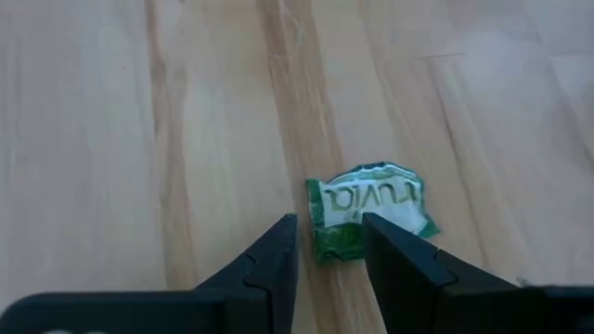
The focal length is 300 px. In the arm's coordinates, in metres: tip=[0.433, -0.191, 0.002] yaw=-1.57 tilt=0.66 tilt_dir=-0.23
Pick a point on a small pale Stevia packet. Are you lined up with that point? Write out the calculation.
Small pale Stevia packet: at (380, 188)
Spot straight below the gripper: (327, 222)
Gap right in the image ≈ 0.019 m
Gap up in the image ≈ 0.012 m
Image right, in the arm's axes = (cos(yaw), sin(yaw)) = (cos(-1.57), sin(-1.57)) = (0.001, -1.000)
Image up, in the arm's axes = (-sin(yaw), cos(yaw)) = (1.000, 0.001)
Move = gap right × image right + gap up × image up = 0.019 × (0.001, -1.000) + 0.012 × (1.000, 0.001) = (0.012, -0.019) m
New position = tip + move = (0.433, -0.191) + (0.012, -0.019) = (0.445, -0.210) m
Distance to move = √(0.012² + (-0.019)²) = 0.022 m
Lined up (within 0.02 m)? 0.022 ≥ 0.02, so no
